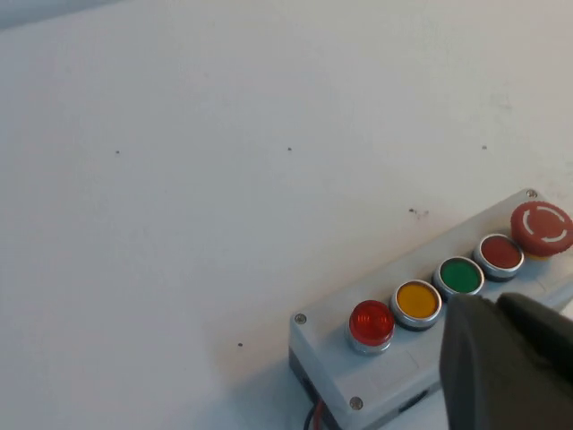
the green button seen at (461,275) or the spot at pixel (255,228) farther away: The spot at pixel (255,228).
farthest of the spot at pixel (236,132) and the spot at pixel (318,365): The spot at pixel (236,132).
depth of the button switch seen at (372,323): 31.9 centimetres.
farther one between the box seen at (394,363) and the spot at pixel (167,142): The spot at pixel (167,142).
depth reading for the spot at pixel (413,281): 33.4 centimetres.
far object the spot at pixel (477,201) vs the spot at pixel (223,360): The spot at pixel (477,201).
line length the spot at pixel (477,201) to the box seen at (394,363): 21.4 centimetres.
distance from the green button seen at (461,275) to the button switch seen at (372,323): 6.8 centimetres.
